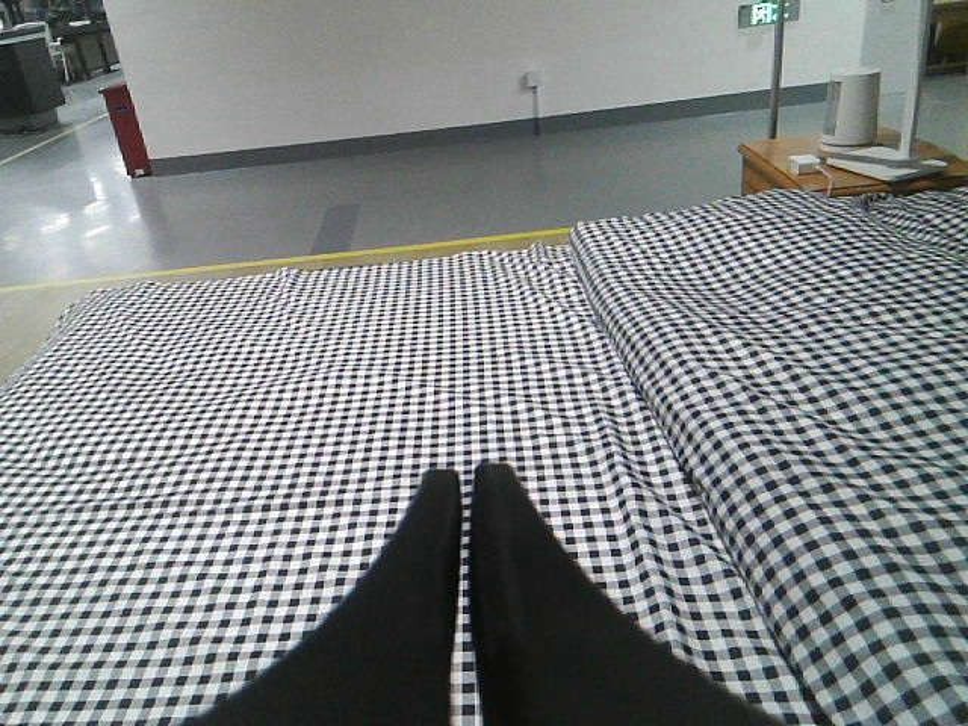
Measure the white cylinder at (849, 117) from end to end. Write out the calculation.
True size ≈ 17.3 cm
Edge pixels: (848, 146), (853, 70)
Size in the image = √((853 − 848)² + (146 − 70)²) = 76 px
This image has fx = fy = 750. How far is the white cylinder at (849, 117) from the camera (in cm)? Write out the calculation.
Depth = focal length × true size ÷ size in the image = 750 × 17.3 ÷ 76 = 170.7 cm
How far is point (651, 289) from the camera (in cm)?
111.0
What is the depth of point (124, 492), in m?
0.911
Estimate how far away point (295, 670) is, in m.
0.067
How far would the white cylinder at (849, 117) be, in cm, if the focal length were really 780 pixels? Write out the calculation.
Depth = focal length × true size ÷ size in the image = 780 × 17.3 ÷ 76 = 177.6 cm
